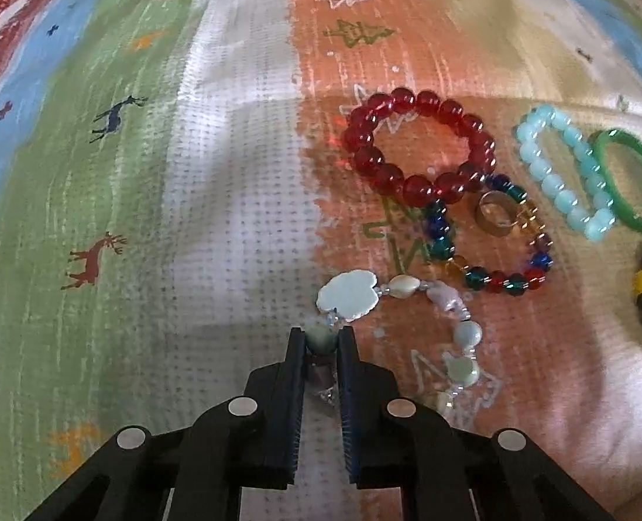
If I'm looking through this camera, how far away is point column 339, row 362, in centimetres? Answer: 10.7 cm.
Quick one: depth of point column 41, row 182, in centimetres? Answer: 15.1 cm.
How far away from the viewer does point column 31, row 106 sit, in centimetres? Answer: 17.7 cm.
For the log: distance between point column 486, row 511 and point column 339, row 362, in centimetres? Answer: 6.2 cm.
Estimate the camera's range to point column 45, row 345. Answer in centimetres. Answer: 11.8 cm.
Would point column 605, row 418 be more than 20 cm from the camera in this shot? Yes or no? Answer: No.
